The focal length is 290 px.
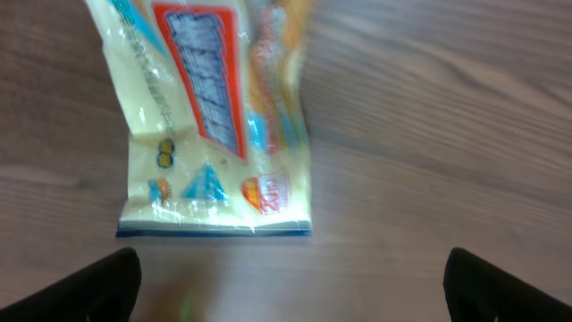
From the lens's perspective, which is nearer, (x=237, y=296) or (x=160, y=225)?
(x=160, y=225)

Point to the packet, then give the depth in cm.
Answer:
(214, 125), 17.1 cm

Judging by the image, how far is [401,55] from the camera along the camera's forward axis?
183mm

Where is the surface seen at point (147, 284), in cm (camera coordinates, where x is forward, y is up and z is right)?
(28.5, -12.2, -13.9)

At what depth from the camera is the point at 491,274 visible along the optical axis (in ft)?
0.24

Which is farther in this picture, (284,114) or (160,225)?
(160,225)

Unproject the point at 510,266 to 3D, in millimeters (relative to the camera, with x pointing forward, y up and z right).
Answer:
(280, -102, 218)

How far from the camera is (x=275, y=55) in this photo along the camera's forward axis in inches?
5.88

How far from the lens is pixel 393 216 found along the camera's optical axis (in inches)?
9.74

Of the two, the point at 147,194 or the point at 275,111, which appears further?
the point at 147,194

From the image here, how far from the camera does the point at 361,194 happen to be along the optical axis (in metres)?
0.24

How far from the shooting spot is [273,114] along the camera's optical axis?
16.1 cm

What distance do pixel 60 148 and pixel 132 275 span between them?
17.3 centimetres

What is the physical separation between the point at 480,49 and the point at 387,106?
0.214 ft

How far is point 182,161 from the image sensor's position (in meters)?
0.19

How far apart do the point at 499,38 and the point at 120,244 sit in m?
0.33

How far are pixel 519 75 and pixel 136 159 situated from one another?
0.26 metres

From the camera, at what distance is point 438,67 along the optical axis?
0.19 meters
